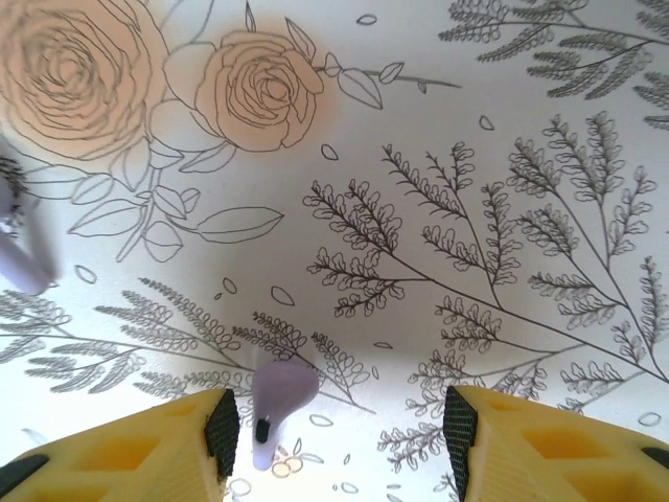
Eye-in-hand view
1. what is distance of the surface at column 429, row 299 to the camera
105 mm
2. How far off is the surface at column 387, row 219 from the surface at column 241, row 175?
36 mm
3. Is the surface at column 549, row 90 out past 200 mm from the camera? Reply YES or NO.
NO
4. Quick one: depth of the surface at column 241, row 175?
95 mm
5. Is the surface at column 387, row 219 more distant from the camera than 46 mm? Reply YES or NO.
YES
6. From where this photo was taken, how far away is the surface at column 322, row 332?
105 mm
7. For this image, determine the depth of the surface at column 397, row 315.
105 mm
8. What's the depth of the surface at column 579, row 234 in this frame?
103 mm
